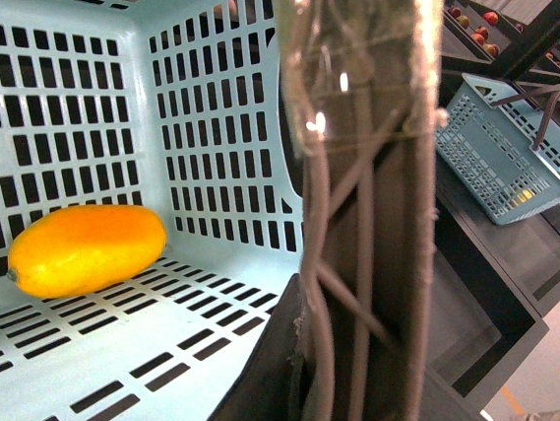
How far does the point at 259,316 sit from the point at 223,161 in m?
0.122

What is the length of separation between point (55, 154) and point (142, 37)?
0.117 metres

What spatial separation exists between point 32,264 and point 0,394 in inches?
3.29

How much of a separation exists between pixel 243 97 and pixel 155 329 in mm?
171

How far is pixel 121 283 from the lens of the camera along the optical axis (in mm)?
296

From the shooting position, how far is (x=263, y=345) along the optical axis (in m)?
0.073

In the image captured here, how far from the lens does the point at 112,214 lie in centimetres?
29.3

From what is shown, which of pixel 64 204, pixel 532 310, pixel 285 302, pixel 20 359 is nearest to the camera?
pixel 285 302

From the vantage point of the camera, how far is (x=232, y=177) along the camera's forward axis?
304 mm

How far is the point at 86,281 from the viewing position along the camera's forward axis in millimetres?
270

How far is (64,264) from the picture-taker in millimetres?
260

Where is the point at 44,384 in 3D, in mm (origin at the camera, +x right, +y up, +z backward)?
(-122, -90, -202)

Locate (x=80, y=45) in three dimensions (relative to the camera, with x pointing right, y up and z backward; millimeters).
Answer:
(-152, 125, -296)

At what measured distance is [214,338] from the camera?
0.777 ft

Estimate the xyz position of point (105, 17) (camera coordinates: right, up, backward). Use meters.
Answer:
(-0.134, 0.149, -0.301)

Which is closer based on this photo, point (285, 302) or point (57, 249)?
point (285, 302)

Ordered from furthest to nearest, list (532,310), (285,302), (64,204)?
(532,310), (64,204), (285,302)

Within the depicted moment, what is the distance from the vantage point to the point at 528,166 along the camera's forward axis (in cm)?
84.0

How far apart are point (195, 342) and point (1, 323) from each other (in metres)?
0.125

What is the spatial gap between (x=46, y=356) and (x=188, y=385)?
0.087 meters

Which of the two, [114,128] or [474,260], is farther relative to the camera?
[474,260]

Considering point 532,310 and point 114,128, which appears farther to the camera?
point 532,310

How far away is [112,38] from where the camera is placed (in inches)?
12.29
